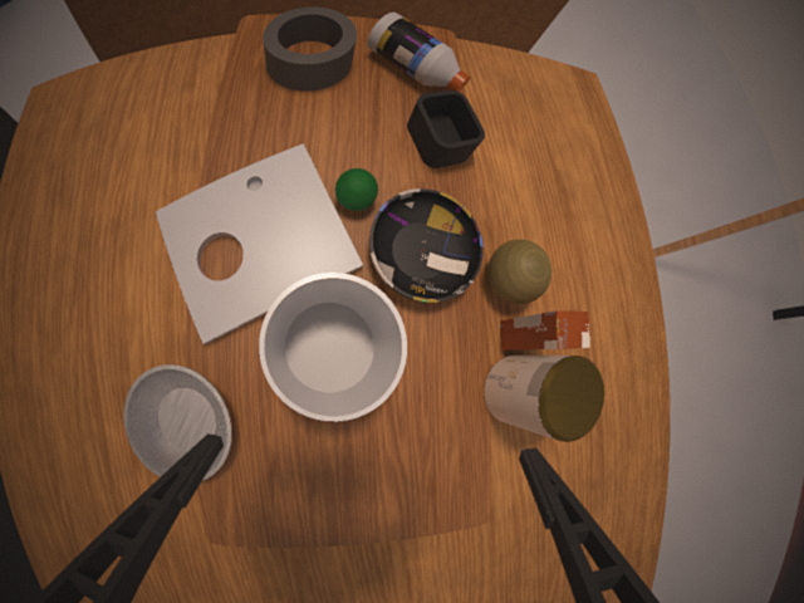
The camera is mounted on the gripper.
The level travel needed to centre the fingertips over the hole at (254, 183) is 21.6 centimeters.
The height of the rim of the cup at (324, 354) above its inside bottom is 10.5 centimeters.
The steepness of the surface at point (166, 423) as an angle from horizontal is 1°.
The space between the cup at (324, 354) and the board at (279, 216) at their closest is 0.9 centimeters.
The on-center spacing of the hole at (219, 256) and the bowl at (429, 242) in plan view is 20.0 centimeters.
